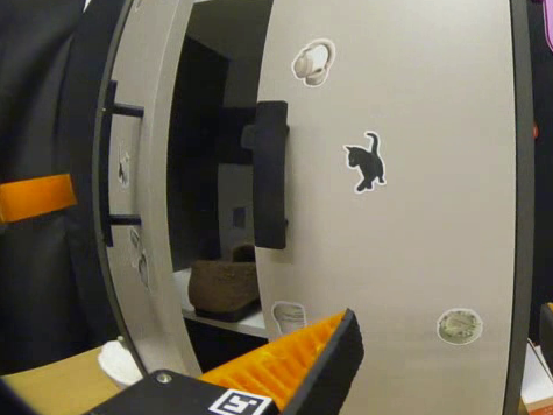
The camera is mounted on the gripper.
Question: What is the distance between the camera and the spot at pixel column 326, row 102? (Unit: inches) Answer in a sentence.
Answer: Relative to the camera, the spot at pixel column 326, row 102 sits at a depth of 12.8 inches.

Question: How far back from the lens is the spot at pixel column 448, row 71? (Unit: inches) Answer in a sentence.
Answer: The scene depth at the spot at pixel column 448, row 71 is 10.8 inches.

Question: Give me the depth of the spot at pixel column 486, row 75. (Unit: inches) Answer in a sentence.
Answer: The image puts the spot at pixel column 486, row 75 at a depth of 10.2 inches.

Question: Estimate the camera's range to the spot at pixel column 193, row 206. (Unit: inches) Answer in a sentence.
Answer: The z-distance from the camera to the spot at pixel column 193, row 206 is 28.2 inches.

